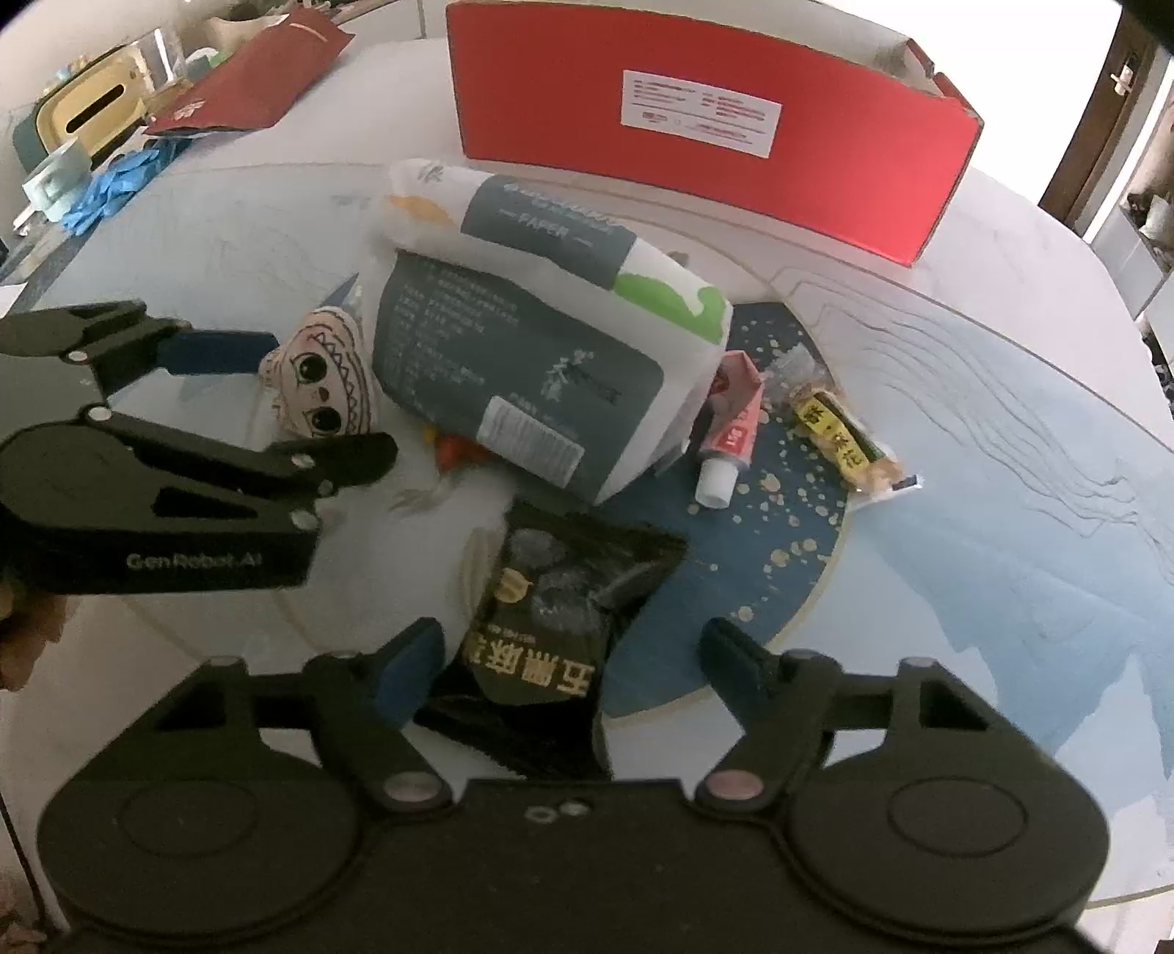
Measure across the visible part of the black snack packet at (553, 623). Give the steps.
Real size ≈ 6.8 cm
Endpoints: (506, 767), (590, 515)
Size in pixels = √((590 − 506)² + (767 − 515)²) = 266 px
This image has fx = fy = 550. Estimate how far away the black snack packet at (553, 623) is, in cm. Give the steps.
Depth = focal length × real size ÷ size in pixels = 550 × 6.8 ÷ 266 = 14.1 cm
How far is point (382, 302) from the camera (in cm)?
15.9
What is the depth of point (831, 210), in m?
0.24
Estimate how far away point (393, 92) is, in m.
0.36
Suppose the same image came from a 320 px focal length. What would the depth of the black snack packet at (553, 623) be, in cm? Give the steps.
Depth = focal length × real size ÷ size in pixels = 320 × 6.8 ÷ 266 = 8.2 cm
